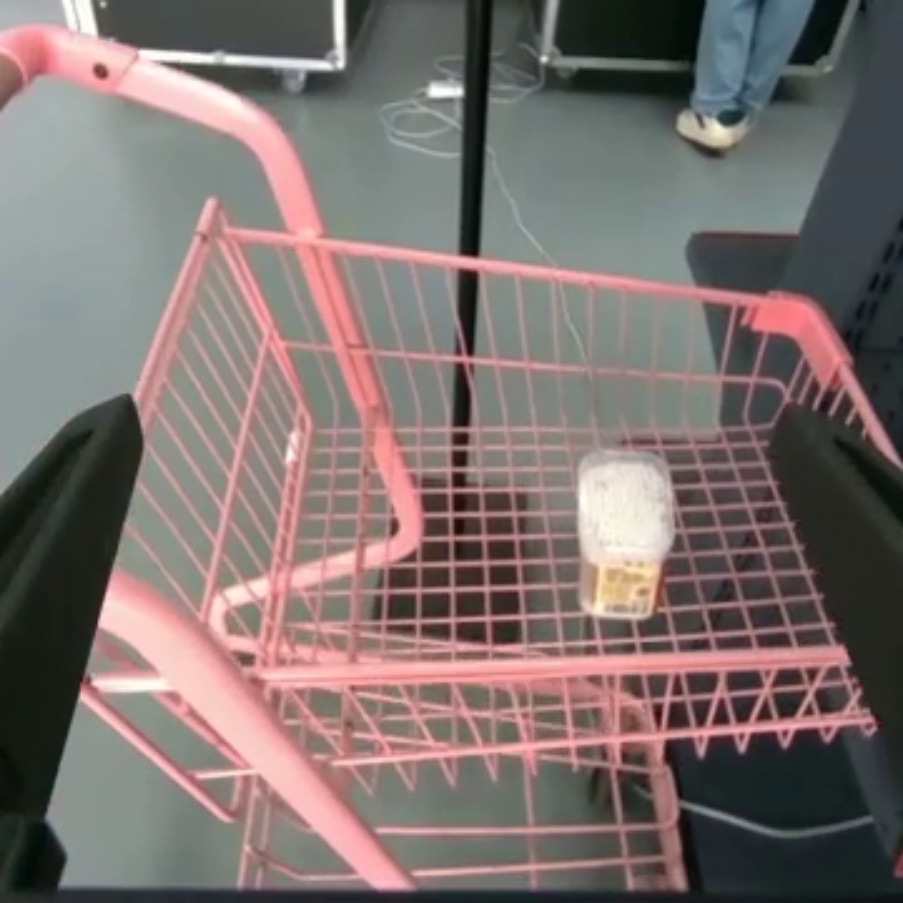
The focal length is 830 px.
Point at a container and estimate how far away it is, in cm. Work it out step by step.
Location: (623, 512)
Endpoints: (625, 450), (625, 618)
Span in pixels = 618 - 450 = 168 px
Actual span ≈ 11.3 cm
Distance = focal length · actual span / span in pixels = 830 · 11.3 / 168 = 55.8 cm
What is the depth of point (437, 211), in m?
2.018
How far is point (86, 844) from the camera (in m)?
1.021
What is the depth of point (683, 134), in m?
2.168
